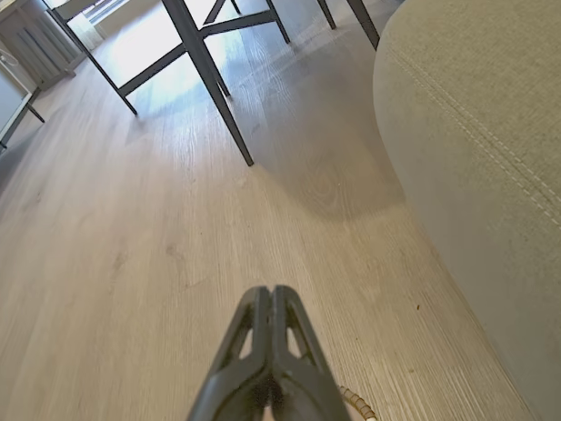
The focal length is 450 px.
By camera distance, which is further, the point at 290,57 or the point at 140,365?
the point at 290,57

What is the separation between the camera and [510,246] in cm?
27.0

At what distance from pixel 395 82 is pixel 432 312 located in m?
0.330

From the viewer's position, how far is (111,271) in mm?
1119

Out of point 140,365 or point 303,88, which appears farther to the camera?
point 303,88

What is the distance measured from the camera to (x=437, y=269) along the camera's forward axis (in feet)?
2.121

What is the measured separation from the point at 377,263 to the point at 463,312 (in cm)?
16.0

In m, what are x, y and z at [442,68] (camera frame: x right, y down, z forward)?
(0.125, -0.109, 0.353)

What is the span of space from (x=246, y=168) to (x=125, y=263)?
38.4cm

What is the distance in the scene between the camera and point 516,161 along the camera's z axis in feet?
0.855

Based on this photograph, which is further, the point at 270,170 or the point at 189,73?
the point at 189,73

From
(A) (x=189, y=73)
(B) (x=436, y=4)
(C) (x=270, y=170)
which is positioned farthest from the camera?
(A) (x=189, y=73)

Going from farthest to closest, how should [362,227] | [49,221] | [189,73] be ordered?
[189,73] → [49,221] → [362,227]

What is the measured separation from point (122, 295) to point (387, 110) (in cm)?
79.7

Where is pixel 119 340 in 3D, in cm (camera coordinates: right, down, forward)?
(-33.2, 26.9, 90.5)

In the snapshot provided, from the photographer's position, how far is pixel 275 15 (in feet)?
5.097

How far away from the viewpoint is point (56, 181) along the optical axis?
1856 millimetres

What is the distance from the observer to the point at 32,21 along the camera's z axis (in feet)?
10.814

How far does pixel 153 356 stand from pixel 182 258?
0.240 meters

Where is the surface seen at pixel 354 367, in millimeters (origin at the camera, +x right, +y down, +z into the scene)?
(99, 213, 603)

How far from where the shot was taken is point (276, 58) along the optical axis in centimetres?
151.4

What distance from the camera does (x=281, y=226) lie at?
2.939ft

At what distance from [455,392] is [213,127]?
108.2 centimetres
